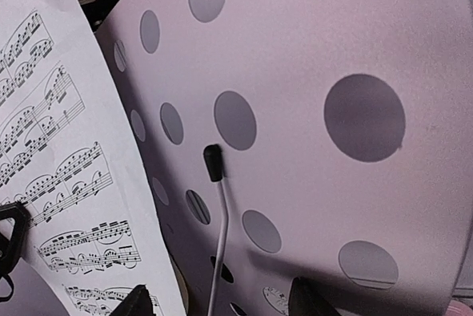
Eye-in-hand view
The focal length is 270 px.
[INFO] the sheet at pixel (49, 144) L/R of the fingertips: left
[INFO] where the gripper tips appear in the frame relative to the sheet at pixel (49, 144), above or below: below
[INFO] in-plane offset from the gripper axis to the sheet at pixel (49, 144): left 11.6 cm, up 2.6 cm
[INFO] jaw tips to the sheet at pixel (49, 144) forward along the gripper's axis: 8.8 cm
